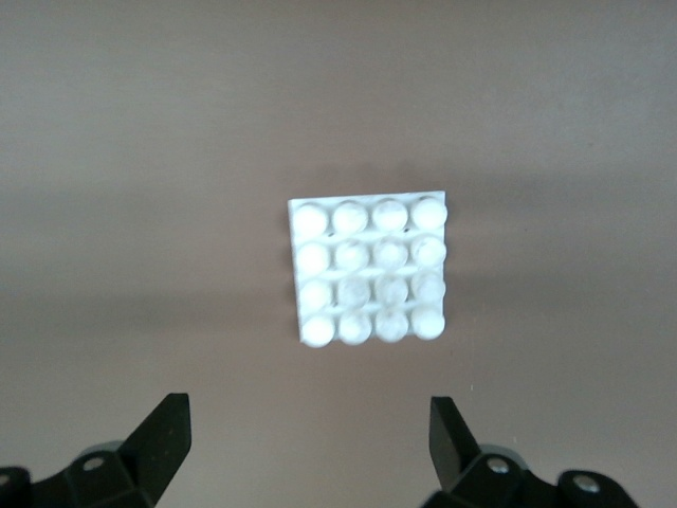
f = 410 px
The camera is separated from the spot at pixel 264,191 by thirty-three centimetres.
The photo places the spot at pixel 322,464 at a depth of forty-one centimetres.
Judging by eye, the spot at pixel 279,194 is thirty-four centimetres from the camera.
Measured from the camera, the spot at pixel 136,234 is thirty-four centimetres away.
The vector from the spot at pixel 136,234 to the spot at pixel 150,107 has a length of ten centimetres.
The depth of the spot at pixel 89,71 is thirty centimetres.
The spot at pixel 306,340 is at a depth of thirty-six centimetres.
